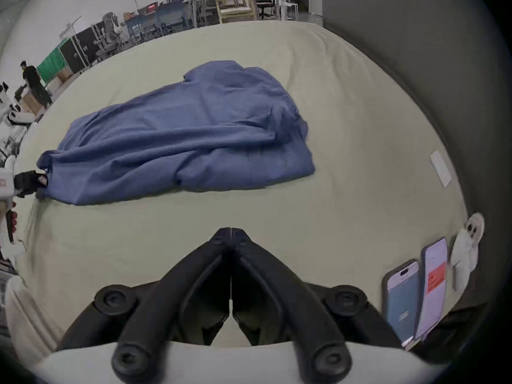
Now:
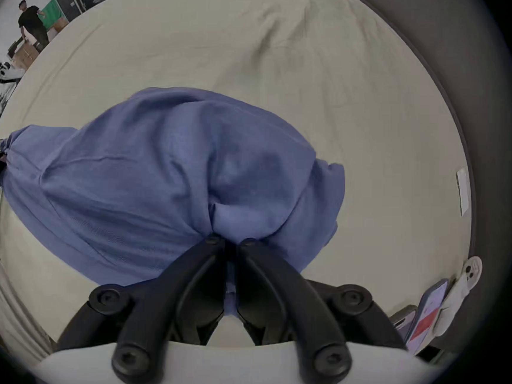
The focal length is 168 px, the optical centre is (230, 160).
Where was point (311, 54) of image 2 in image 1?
[298, 107]
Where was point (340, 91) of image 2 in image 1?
[320, 130]
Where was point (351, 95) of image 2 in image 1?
[329, 130]
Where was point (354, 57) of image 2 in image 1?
[329, 100]
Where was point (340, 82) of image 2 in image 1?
[320, 123]
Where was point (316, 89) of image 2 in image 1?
[305, 132]
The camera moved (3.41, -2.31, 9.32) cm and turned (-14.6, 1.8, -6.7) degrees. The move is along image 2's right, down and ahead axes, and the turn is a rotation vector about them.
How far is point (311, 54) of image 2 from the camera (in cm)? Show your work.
Match in image 1: (298, 107)
Lens distortion: too large to triangulate
Depth ≈ 16.8 cm
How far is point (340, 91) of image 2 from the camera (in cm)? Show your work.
Match in image 1: (320, 130)
Lens distortion: too large to triangulate
Depth ≈ 14.8 cm
